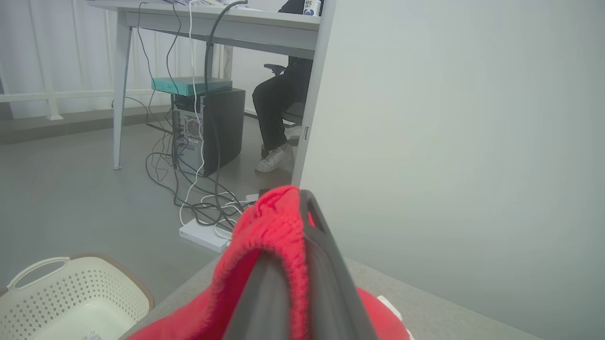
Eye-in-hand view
Query: Tell me which of the cream perforated basket at <71, 293> and the computer tower at <218, 128> is more distant from the lens.
Result: I think the computer tower.
Query: Between the cream perforated basket at <71, 293> and the point at <426, 163>, how far is it? Use cm.
Result: 91 centimetres or so.
Query: Can you tell how far the point at <471, 201> is from the camera? Use cm.
Result: 51 centimetres from the camera.
Query: Can you tell if the point at <260, 159> is more than 90 centimetres away from the camera? Return a boolean.
Result: True
Query: Please report the distance between the lens and the point at <400, 58>. Use cm.
Result: It's 48 centimetres away.
Query: Could you estimate how far the point at <224, 121> is from the camera? Use cm.
Result: It's roughly 137 centimetres from the lens.
